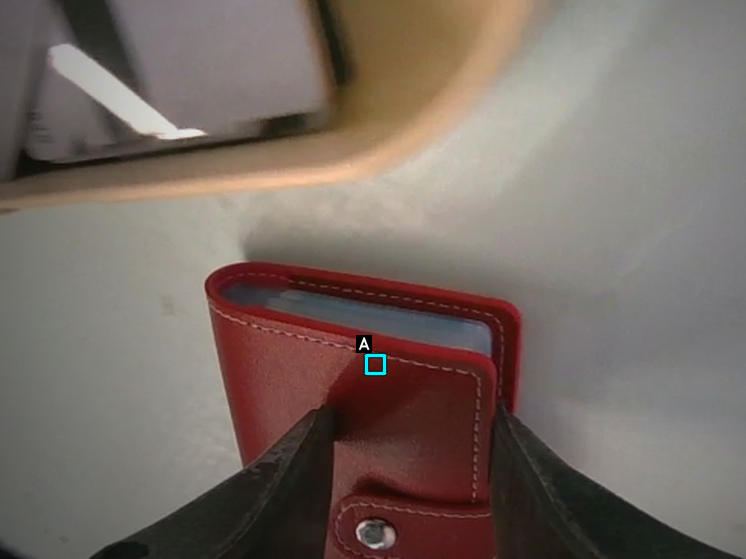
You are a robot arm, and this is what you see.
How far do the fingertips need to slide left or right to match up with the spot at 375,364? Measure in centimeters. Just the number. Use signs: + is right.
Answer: -0.7
